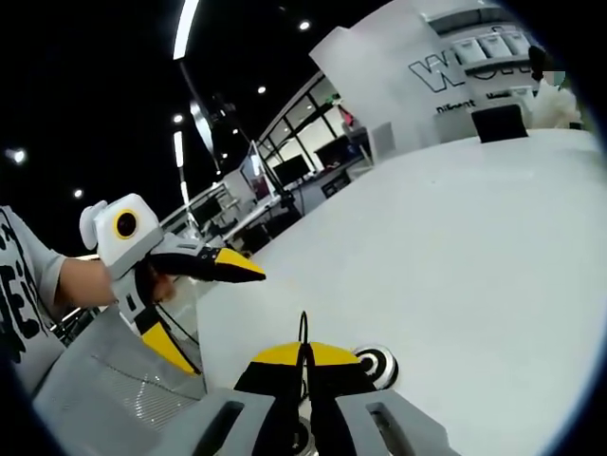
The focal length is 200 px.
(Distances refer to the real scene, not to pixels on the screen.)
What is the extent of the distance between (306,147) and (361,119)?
160.9 centimetres

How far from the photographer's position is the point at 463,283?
15.0 cm

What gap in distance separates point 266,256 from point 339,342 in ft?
1.381

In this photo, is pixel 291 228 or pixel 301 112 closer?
pixel 291 228

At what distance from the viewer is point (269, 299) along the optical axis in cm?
33.3

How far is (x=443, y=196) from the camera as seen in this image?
32.0 cm

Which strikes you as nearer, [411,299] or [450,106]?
[411,299]

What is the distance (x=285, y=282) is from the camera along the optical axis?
1.193 ft

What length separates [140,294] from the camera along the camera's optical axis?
0.131 m

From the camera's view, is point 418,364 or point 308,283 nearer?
point 418,364

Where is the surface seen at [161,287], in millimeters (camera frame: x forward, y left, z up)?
(190, 171, -55)

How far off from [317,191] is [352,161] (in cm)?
54.9

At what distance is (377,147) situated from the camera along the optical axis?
144.5 centimetres

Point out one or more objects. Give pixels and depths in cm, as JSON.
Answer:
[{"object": "small metal wheel", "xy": [377, 364], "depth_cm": 11.9}]

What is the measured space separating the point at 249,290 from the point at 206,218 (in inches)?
126.37

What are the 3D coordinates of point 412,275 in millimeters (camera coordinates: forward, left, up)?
(207, -123, -39)

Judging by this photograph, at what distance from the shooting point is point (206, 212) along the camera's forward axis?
124.03 inches

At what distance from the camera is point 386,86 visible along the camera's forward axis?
1646 mm
